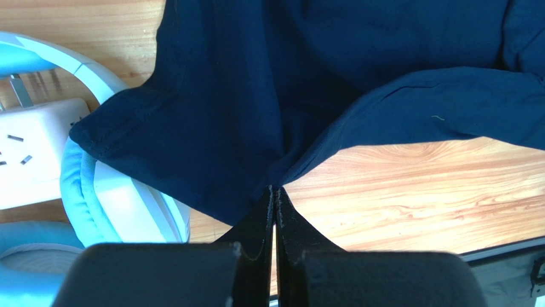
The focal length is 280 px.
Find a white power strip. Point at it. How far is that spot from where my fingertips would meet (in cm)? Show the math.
Where the fingertips would meet: pixel (275, 191), depth ≈ 14.9 cm
White power strip: pixel (32, 147), depth ≈ 16.3 cm
Forward = object depth − fingertip depth = 16.3 − 14.9 = 1.4 cm
Right of the fingertips ≈ -14.5 cm
Down from the fingertips ≈ -2.4 cm
Straight-line distance = √(forward² + right² + down²) = √(1.4² + (-14.5)² + (-2.4)²) = 14.8 cm
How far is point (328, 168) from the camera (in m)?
0.276
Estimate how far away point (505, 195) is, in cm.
34.4
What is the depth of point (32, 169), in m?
0.166
